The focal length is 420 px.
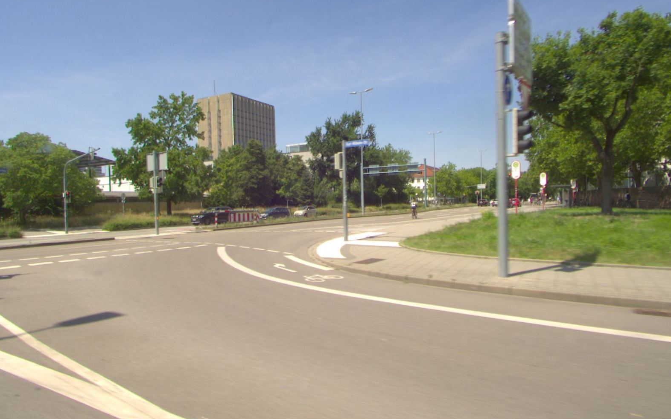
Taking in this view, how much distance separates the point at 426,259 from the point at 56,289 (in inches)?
326

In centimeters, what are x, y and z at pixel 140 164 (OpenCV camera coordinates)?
(-2267, -507, 4731)

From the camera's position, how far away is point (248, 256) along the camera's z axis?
12.3m

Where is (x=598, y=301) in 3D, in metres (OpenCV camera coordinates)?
(4.16, 1.41, 6.95)

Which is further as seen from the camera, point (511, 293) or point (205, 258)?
point (205, 258)

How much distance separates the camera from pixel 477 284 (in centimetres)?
795

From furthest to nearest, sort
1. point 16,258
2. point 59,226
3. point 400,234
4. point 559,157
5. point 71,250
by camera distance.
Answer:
point 559,157 → point 59,226 → point 400,234 → point 71,250 → point 16,258

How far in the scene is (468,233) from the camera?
1544cm

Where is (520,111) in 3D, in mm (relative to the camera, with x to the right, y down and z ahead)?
(3527, -1809, 8272)

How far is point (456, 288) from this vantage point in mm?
8094

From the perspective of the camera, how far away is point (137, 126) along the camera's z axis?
45.7 m

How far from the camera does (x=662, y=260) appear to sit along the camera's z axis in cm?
943

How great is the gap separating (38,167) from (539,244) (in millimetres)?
36136

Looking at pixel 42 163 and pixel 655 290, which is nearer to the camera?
pixel 655 290

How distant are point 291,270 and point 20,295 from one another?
17.9 ft

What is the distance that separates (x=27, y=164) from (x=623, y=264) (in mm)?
38327

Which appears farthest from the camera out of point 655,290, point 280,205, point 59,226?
point 280,205

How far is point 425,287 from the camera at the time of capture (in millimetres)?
8257

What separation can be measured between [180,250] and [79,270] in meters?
3.78

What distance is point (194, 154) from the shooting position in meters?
49.4

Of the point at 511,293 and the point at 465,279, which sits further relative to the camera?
the point at 465,279

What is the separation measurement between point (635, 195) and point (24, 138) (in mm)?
61770

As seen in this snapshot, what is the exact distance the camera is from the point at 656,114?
120 feet
